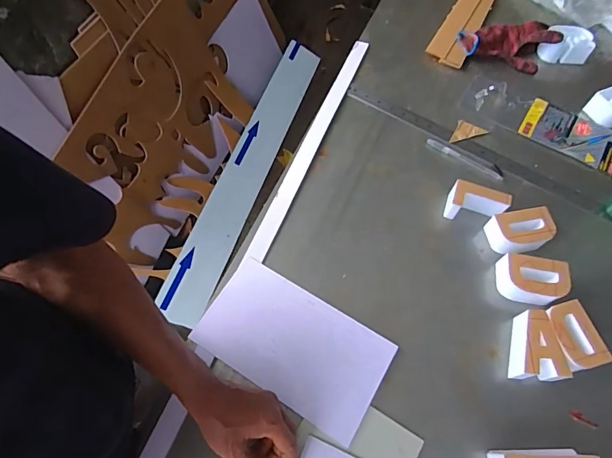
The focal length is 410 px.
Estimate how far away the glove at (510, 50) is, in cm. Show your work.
Opposite edges: (457, 40), (563, 36)
Physical size ≈ 20.6 cm
Size in the image = √((563 − 457)² + (40 − 36)²) = 106 px
Depth = focal length × physical size ÷ size in the image = 410 × 20.6 ÷ 106 = 79.7 cm
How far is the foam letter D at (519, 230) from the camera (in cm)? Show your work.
Opposite edges: (486, 238), (555, 224)
Physical size ≈ 10.5 cm
Size in the image = √((555 − 486)² + (238 − 224)²) = 70 px
Depth = focal length × physical size ÷ size in the image = 410 × 10.5 ÷ 70 = 61.5 cm
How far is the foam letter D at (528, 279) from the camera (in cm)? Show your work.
Opposite edges: (495, 274), (571, 287)
Physical size ≈ 10.9 cm
Size in the image = √((571 − 495)² + (287 − 274)²) = 77 px
Depth = focal length × physical size ÷ size in the image = 410 × 10.9 ÷ 77 = 58.0 cm
